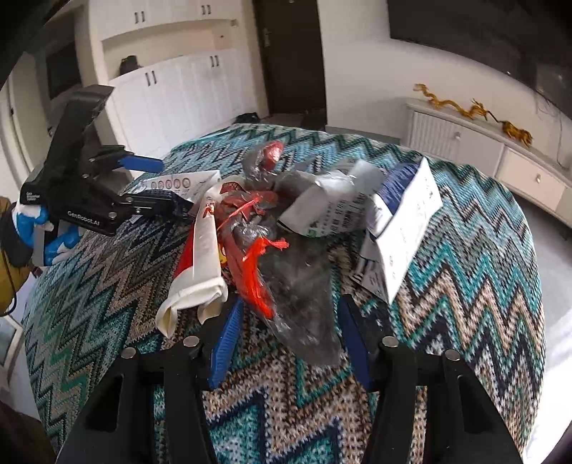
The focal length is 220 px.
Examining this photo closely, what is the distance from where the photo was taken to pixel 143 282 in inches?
6.31

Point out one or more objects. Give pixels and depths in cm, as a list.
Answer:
- grey plastic bag [304, 296]: 13.7 cm

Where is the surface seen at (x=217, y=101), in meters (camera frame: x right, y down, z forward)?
(-0.722, -1.408, 1.783)

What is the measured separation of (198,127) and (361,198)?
7.035 feet

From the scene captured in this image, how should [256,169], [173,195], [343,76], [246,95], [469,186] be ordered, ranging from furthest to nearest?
[246,95] → [343,76] → [469,186] → [173,195] → [256,169]

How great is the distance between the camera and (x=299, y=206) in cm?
15.3

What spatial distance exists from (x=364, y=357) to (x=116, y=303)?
0.198m

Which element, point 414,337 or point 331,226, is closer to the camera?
point 414,337

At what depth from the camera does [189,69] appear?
134.6 cm

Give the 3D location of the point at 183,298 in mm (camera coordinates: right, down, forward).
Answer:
(-51, 27, 95)

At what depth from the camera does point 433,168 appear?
23.5cm

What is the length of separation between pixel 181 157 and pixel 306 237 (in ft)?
1.020

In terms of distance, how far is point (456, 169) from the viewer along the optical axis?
22.6 cm

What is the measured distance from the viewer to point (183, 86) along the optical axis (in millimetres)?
1401

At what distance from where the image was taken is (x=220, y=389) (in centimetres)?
10.1

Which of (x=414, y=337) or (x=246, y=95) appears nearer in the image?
(x=414, y=337)

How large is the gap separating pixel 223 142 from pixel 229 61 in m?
2.163

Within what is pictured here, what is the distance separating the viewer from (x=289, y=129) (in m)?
0.361
